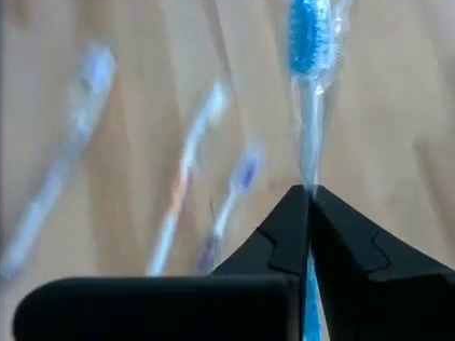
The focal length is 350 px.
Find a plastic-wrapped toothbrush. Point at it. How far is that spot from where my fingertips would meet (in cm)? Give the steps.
Where the fingertips would meet: pixel (314, 203), depth ≈ 10.9 cm
Plastic-wrapped toothbrush: pixel (96, 78), depth ≈ 28.8 cm
Forward = object depth - fingertip depth = 28.8 - 10.9 = 17.9 cm
Right of the fingertips ≈ -16.2 cm
Down from the fingertips ≈ -7.2 cm
Distance = sqrt(forward^2 + right^2 + down^2) = sqrt(17.9^2 + (-16.2)^2 + (-7.2)^2) = 25.2 cm
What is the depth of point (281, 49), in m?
0.31
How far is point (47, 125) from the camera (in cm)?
27.6
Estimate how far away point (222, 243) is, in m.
0.25
